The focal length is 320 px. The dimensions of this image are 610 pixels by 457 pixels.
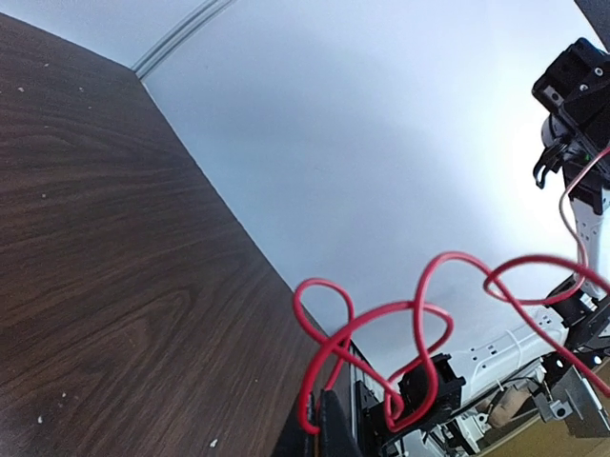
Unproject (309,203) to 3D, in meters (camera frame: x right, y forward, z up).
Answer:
(-0.007, 0.585, 0.065)

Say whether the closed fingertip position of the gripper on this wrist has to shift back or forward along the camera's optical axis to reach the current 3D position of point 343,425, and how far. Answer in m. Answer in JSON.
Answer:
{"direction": "back", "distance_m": 0.022}

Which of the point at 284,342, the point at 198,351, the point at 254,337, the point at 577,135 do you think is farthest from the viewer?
the point at 284,342

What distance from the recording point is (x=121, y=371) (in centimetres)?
16.7

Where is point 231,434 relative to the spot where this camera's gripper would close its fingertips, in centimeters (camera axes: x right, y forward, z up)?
(-6.5, 11.8, -9.9)

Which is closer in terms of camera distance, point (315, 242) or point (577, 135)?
point (577, 135)

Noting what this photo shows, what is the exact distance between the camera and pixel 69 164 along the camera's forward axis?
0.742ft

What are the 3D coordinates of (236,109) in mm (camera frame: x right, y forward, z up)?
(-145, 564, 244)

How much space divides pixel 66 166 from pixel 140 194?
0.318ft

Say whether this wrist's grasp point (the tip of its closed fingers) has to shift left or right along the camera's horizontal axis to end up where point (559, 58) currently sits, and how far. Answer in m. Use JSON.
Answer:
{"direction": "right", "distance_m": 0.195}

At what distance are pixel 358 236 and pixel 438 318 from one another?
24.1cm

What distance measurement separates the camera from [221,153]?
57.9cm

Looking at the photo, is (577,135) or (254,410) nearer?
(577,135)

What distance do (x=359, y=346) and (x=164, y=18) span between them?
77.1 cm

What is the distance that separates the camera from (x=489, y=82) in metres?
0.517

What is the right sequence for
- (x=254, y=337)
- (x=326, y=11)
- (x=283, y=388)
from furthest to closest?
(x=326, y=11)
(x=254, y=337)
(x=283, y=388)

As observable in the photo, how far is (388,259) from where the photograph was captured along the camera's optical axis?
59.6cm

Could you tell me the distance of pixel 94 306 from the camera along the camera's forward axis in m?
0.179

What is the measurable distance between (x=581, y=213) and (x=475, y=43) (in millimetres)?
415

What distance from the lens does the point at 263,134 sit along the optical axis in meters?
0.568

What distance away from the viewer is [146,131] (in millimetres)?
412

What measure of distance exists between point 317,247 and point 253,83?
337 millimetres

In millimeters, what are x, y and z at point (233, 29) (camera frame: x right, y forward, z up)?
(-158, 535, 417)

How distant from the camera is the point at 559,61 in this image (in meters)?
0.176

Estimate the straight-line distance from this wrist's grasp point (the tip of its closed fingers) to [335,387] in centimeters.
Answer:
38.2

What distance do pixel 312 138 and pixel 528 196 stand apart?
0.454 meters

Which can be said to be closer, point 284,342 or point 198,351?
point 198,351
